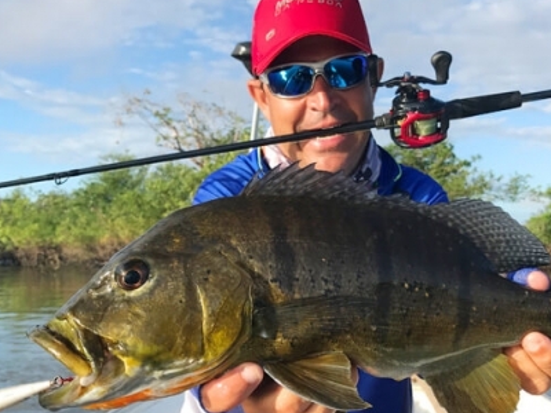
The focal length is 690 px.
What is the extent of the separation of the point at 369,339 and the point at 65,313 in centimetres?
86

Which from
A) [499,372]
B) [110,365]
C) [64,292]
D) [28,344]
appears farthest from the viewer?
[64,292]

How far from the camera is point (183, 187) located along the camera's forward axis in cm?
4226

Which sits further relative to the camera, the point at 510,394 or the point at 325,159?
the point at 325,159

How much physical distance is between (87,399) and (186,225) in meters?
0.56

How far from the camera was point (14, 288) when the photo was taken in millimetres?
32334

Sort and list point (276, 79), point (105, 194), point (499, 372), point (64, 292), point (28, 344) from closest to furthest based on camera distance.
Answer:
point (499, 372) → point (276, 79) → point (28, 344) → point (64, 292) → point (105, 194)

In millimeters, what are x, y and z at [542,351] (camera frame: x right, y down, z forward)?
(867, 473, 2185)

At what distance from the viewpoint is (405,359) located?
2061 mm

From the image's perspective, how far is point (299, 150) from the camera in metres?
3.42

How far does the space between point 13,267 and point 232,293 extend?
168 feet

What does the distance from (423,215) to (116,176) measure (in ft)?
161

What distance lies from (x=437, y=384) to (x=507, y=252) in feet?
1.65

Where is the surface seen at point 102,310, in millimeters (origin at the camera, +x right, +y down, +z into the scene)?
(-475, 287, 1924)

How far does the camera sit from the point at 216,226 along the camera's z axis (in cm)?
205

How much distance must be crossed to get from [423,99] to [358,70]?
1.24 feet

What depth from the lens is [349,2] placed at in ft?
10.5

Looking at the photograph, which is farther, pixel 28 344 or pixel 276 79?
pixel 28 344

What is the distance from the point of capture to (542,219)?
3378 cm

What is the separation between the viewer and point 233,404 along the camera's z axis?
2.09 m

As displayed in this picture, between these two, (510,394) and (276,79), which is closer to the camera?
(510,394)

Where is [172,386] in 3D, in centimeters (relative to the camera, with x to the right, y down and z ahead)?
(-28, 50, 192)

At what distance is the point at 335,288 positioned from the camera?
2000mm
